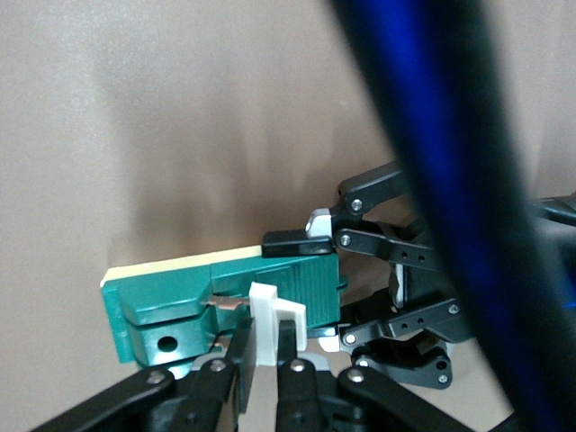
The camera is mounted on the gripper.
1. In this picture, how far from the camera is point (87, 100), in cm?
16.1
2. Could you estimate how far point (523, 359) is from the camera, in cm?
19.1
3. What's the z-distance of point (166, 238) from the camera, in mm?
187
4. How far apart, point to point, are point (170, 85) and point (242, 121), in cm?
3.8
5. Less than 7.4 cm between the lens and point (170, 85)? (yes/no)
No
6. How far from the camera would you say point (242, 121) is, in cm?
18.0
